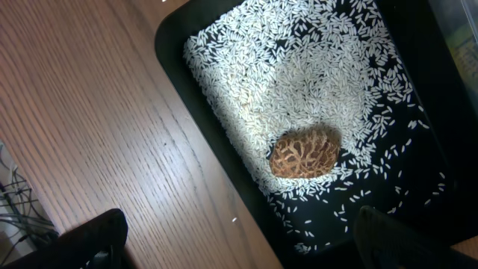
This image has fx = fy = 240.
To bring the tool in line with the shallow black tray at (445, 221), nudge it right.
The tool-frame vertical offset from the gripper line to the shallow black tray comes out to 98 mm down.
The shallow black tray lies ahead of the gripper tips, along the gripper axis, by 95 mm.
